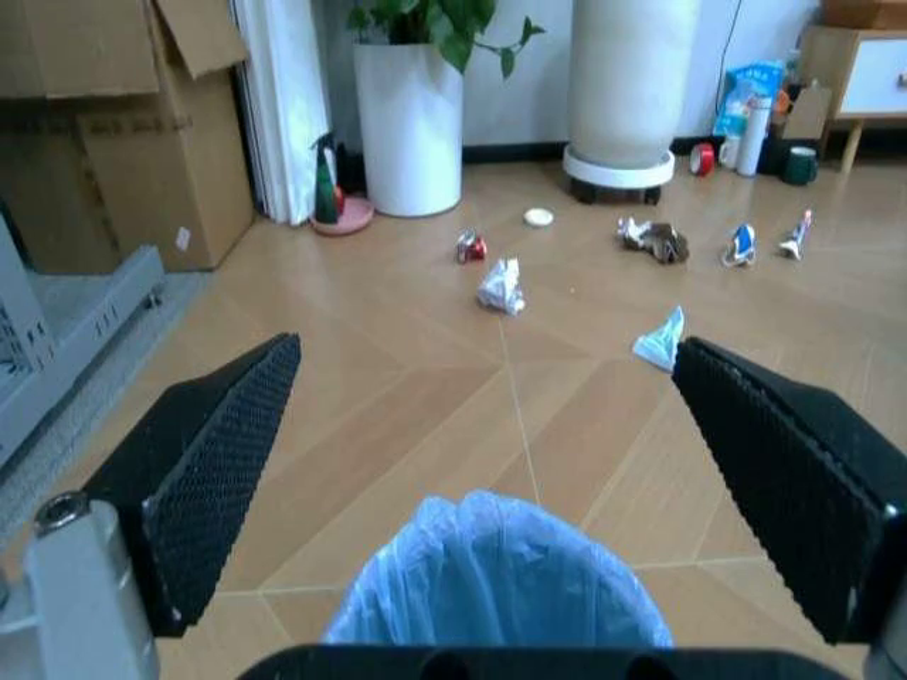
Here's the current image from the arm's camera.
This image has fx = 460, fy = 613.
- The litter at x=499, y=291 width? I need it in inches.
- 3.9 inches
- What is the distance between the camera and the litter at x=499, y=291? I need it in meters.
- 1.111 meters
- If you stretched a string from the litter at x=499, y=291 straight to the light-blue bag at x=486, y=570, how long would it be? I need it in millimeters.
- 771 millimeters
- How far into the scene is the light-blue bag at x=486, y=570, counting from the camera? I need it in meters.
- 0.382 meters
